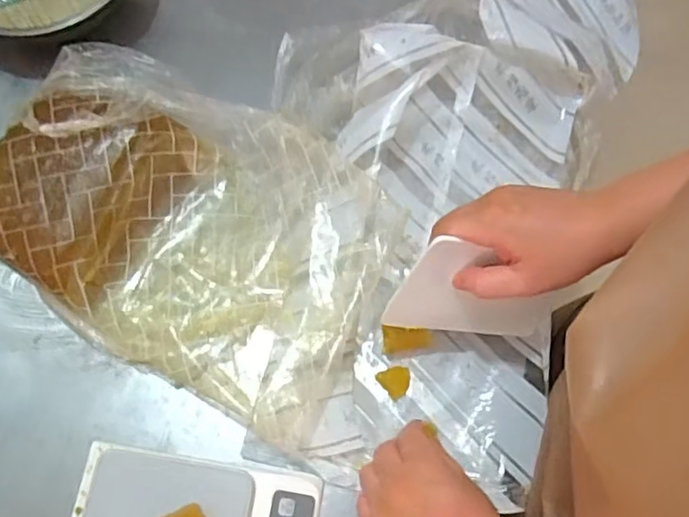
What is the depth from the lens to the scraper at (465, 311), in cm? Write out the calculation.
Opposite edges: (390, 299), (551, 311)
Real size parallel to the image plane ≈ 12.6 cm
Size in pixels = √((551 − 390)² + (311 − 299)²) = 161 px
Focal length ≈ 630 px
Distance from the camera = focal length × real size / size in pixels = 630 × 12.6 / 161 = 49.3 cm
